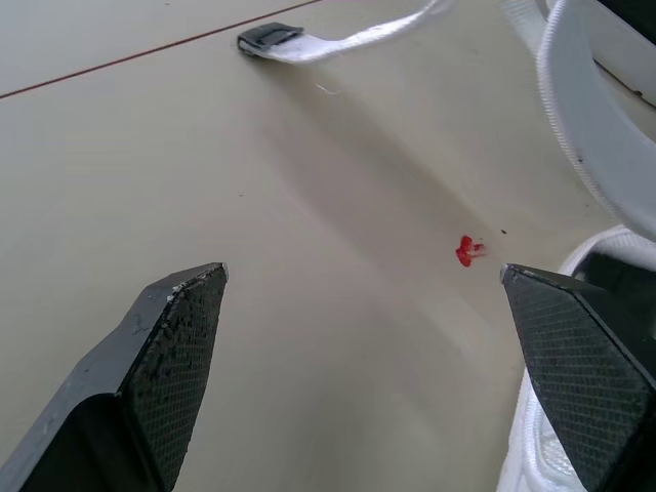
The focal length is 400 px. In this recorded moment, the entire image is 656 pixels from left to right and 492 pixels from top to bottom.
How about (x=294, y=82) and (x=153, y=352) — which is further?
(x=294, y=82)

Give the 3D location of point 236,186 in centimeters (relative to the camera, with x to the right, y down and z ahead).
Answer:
(-3.2, -2.1, 13.8)

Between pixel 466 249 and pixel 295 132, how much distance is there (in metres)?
0.080

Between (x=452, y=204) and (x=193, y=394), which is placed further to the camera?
(x=452, y=204)

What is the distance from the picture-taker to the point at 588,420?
67 mm

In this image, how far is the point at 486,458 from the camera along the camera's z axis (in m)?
0.117

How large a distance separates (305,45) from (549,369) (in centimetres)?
14.8

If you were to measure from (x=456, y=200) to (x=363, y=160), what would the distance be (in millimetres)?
42

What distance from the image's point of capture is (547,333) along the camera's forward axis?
81mm

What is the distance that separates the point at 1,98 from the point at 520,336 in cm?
17.1

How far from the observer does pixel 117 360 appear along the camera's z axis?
0.060 meters

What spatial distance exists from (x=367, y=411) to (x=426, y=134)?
4.77 inches

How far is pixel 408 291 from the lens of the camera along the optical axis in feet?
0.454

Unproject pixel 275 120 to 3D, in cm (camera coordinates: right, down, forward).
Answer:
(-2.1, -5.0, 15.8)

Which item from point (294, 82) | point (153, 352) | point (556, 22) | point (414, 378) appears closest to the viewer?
point (153, 352)

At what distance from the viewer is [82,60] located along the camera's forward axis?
147 mm

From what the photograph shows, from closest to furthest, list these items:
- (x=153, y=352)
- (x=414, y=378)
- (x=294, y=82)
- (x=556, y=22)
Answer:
(x=153, y=352), (x=556, y=22), (x=414, y=378), (x=294, y=82)

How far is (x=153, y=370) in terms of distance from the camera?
2.48 inches

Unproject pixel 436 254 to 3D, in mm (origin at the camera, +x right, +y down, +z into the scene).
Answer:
(40, 3, 149)

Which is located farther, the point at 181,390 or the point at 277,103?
the point at 277,103

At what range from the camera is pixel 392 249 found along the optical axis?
14.5 cm

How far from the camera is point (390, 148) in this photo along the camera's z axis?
0.553ft

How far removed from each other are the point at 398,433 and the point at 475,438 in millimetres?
25
